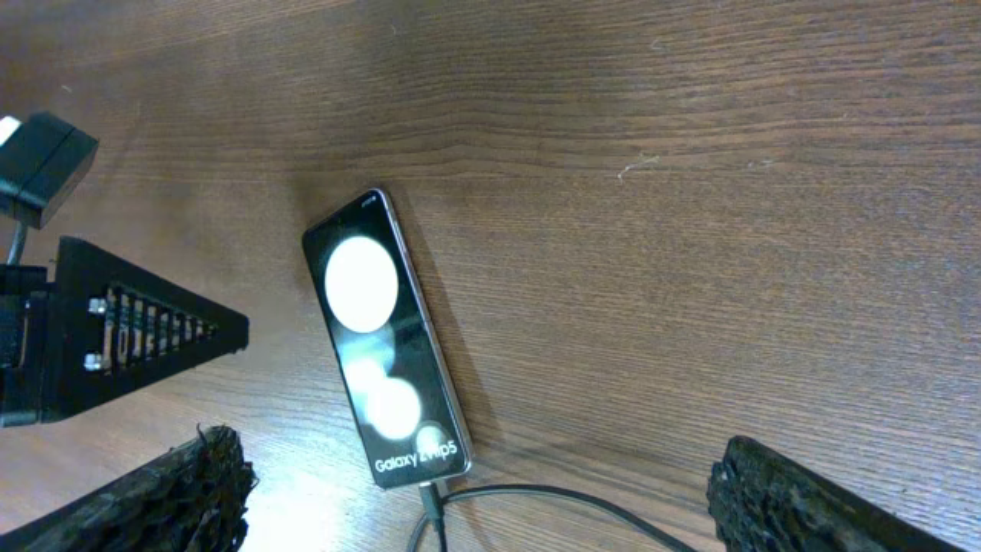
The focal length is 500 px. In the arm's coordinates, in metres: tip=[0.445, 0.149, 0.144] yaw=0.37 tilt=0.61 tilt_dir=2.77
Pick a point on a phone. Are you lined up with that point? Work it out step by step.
Phone: pixel (410, 422)
Spot straight below the gripper: (635, 342)
Error right in the picture: about -0.118 m
Error up in the picture: about -0.053 m
Picture right, in the arm's axes = (cos(yaw), sin(yaw)) = (cos(0.37), sin(0.37)) = (0.932, 0.362)
Picture up, in the arm's axes = (-sin(yaw), cos(yaw)) = (-0.362, 0.932)
Move = error right * picture right + error up * picture up = -0.118 * (0.932, 0.362) + (-0.053) * (-0.362, 0.932) = (-0.091, -0.092) m
New position = tip + move = (0.445, 0.149) + (-0.091, -0.092) = (0.354, 0.057) m
Length of the move = sqrt((-0.091)^2 + (-0.092)^2) = 0.129 m
Lined up (within 0.02 m)? 0.129 >= 0.02, so no
